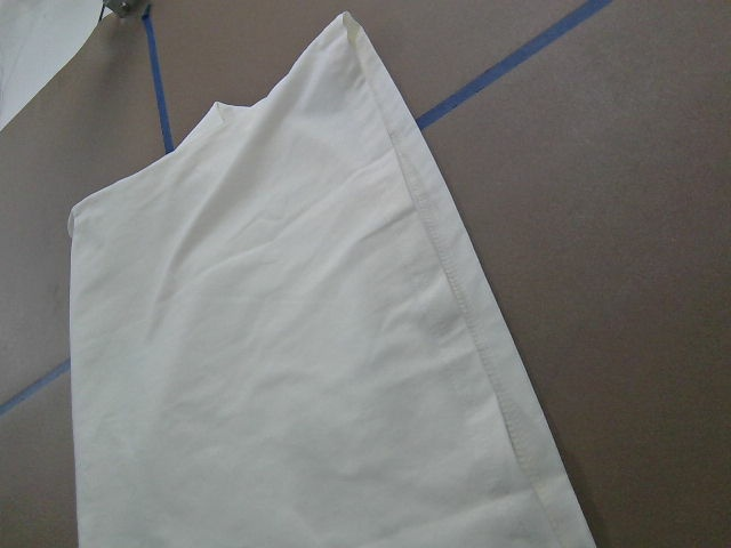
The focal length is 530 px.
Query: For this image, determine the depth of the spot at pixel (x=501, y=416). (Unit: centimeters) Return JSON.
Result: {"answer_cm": 26.1}
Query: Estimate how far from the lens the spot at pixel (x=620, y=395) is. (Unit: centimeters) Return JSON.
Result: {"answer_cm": 23.8}
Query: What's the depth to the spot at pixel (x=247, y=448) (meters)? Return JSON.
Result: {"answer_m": 0.334}
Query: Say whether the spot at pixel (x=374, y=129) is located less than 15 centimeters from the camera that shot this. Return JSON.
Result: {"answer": false}
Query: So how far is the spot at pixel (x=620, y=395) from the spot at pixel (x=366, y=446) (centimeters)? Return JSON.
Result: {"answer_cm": 13.3}
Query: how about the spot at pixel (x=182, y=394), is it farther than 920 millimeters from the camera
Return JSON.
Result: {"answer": false}
